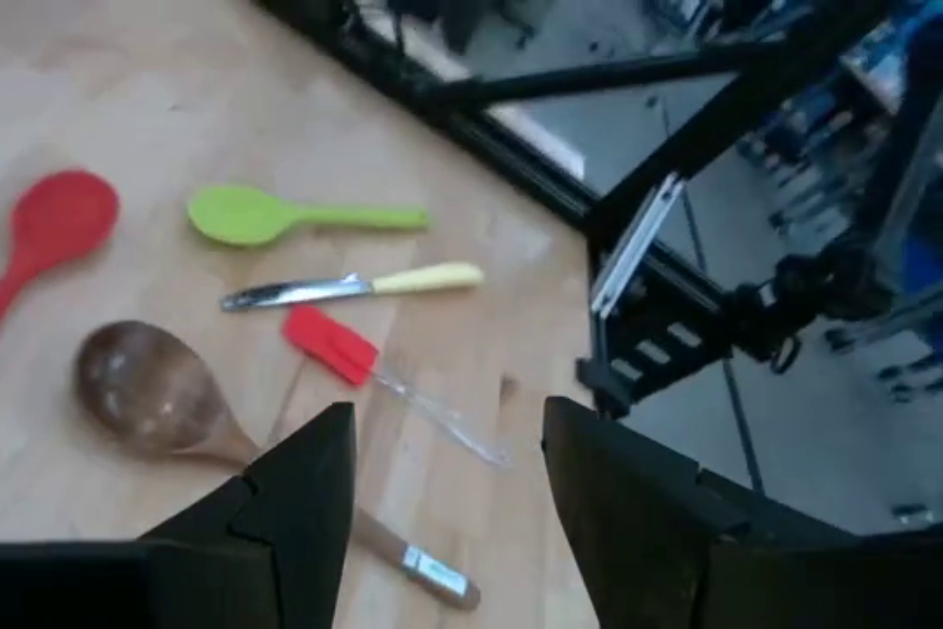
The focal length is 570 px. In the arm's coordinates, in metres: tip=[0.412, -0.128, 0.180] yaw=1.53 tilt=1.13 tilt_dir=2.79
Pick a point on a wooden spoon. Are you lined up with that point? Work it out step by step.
Wooden spoon: pixel (149, 392)
Where the gripper would land if lowered straight down: (170, 609)
Offset right in the picture ≈ -0.035 m
Offset up in the picture ≈ 0.082 m
Picture right, in the arm's axes = (cos(yaw), sin(yaw)) = (cos(1.53), sin(1.53)) = (0.041, 0.999)
Picture up, in the arm's axes = (-sin(yaw), cos(yaw)) = (-0.999, 0.041)
Move = offset right * picture right + offset up * picture up = -0.035 * (0.041, 0.999) + 0.082 * (-0.999, 0.041) = (-0.083, -0.032) m
Target = tip + move = (0.412, -0.128) + (-0.083, -0.032) = (0.329, -0.160) m
Distance to move = sqrt((-0.083)^2 + (-0.032)^2) = 0.089 m
Lined up (within 0.02 m)? 0.089 >= 0.02, so no
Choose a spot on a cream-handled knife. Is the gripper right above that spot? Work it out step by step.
Cream-handled knife: pixel (454, 273)
Where the gripper would land if lowered straight down: (170, 609)
Offset right in the picture ≈ 0.146 m
Offset up in the picture ≈ 0.246 m
Picture right, in the arm's axes = (cos(yaw), sin(yaw)) = (cos(1.53), sin(1.53)) = (0.041, 0.999)
Picture up, in the arm's axes = (-sin(yaw), cos(yaw)) = (-0.999, 0.041)
Move = offset right * picture right + offset up * picture up = 0.146 * (0.041, 0.999) + 0.246 * (-0.999, 0.041) = (-0.240, 0.156) m
Target = tip + move = (0.412, -0.128) + (-0.240, 0.156) = (0.172, 0.028) m
Distance to move = sqrt((-0.240)^2 + 0.156^2) = 0.286 m
Lined up (within 0.02 m)? 0.286 >= 0.02, so no
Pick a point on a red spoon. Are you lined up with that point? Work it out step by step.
Red spoon: pixel (63, 217)
Where the gripper would land if lowered straight down: (170, 609)
Offset right in the picture ≈ -0.100 m
Offset up in the picture ≈ 0.166 m
Picture right, in the arm's axes = (cos(yaw), sin(yaw)) = (cos(1.53), sin(1.53)) = (0.041, 0.999)
Picture up, in the arm's axes = (-sin(yaw), cos(yaw)) = (-0.999, 0.041)
Move = offset right * picture right + offset up * picture up = -0.100 * (0.041, 0.999) + 0.166 * (-0.999, 0.041) = (-0.170, -0.093) m
Target = tip + move = (0.412, -0.128) + (-0.170, -0.093) = (0.242, -0.221) m
Distance to move = sqrt((-0.170)^2 + (-0.093)^2) = 0.194 m
Lined up (within 0.02 m)? 0.194 >= 0.02, so no
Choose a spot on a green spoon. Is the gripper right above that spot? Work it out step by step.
Green spoon: pixel (241, 217)
Where the gripper would land if lowered straight down: (170, 609)
Offset right in the picture ≈ -0.016 m, after correcting for the viewing angle (in raw pixels, the point is right of the landing spot)
Offset up in the picture ≈ 0.216 m
Picture right, in the arm's axes = (cos(yaw), sin(yaw)) = (cos(1.53), sin(1.53)) = (0.041, 0.999)
Picture up, in the arm's axes = (-sin(yaw), cos(yaw)) = (-0.999, 0.041)
Move = offset right * picture right + offset up * picture up = -0.016 * (0.041, 0.999) + 0.216 * (-0.999, 0.041) = (-0.216, -0.007) m
Target = tip + move = (0.412, -0.128) + (-0.216, -0.007) = (0.196, -0.135) m
Distance to move = sqrt((-0.216)^2 + (-0.007)^2) = 0.216 m
Lined up (within 0.02 m)? 0.216 >= 0.02, so no
